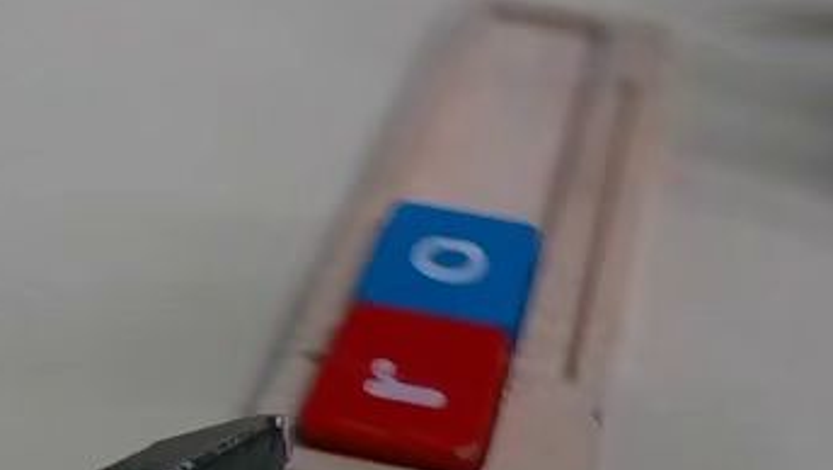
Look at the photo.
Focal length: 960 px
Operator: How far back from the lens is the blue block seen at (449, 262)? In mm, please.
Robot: 189 mm.
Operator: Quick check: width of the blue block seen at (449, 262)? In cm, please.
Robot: 3.2 cm.
